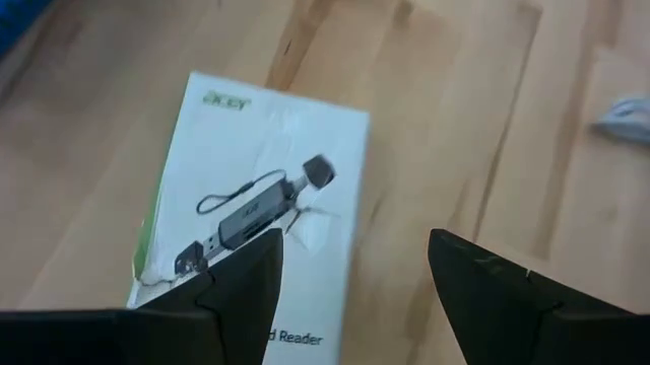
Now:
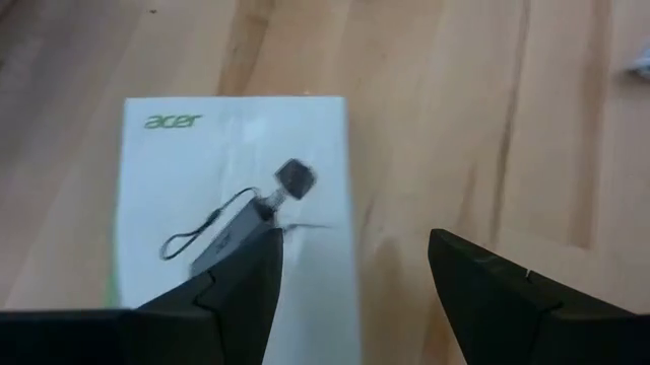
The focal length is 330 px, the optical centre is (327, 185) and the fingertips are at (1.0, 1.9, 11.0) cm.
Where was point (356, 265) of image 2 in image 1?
[353, 254]
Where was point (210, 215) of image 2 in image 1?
[243, 185]
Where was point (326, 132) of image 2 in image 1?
[350, 138]
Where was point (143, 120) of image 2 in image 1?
[202, 95]
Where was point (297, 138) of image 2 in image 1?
[326, 138]
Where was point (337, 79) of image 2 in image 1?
[367, 95]
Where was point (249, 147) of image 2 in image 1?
[286, 137]
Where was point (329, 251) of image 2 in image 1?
[333, 238]
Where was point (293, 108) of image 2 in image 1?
[327, 112]
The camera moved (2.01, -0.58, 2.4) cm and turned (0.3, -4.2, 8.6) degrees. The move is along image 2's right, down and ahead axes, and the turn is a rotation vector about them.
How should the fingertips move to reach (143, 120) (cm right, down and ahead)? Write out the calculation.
Same point in image 1: (202, 95)
Lens distortion: small
Corrected for the turn = (202, 95) rotated by (-0.3, 4.2, -8.6) degrees = (218, 117)
Shift in x = 218 - 143 = 75 px
Pixels from centre = 218 - 327 = -109 px
Depth = (focal length * move right - pixels from centre * move ahead) / shift = (330 * 2.01 - (-109) * 2.4) / 75 = (663.3 - (-261.6)) / 75 = 924.9 / 75 = 12.3 cm
Right of the camera = (x - centre x) * depth / focal length = (143 - 327) * 12.3 / 330 = -6.9 cm
Down from the camera = (y - centre y) * depth / focal length = (120 - 185) * 12.3 / 330 = -2.4 cm
From the fingertips = (right, down, depth) - fingertips = (-6.9, -2.4, 12.3) - (1.0, 1.9, 11.0) = (-7.9, -4.3, 1.3) cm
Between the fingers? no
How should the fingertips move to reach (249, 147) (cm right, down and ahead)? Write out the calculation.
Same point in image 1: (286, 137)
Lens distortion: small
Corrected for the turn = (286, 137) rotated by (-0.3, 4.2, -8.6) degrees = (304, 144)
Shift in x = 304 - 249 = 55 px
Pixels from centre = 304 - 327 = -23 px
Depth = (focal length * move right - pixels from centre * move ahead) / shift = (330 * 2.01 - (-23) * 2.4) / 55 = (663.3 - (-55.2)) / 55 = 718.5 / 55 = 13.1 cm
Right of the camera = (x - centre x) * depth / focal length = (249 - 327) * 13.1 / 330 = -3.1 cm
Down from the camera = (y - centre y) * depth / focal length = (147 - 185) * 13.1 / 330 = -1.5 cm
From the fingertips = (right, down, depth) - fingertips = (-3.1, -1.5, 13.1) - (1.0, 1.9, 11.0) = (-4.1, -3.4, 2.1) cm
Between the fingers? no
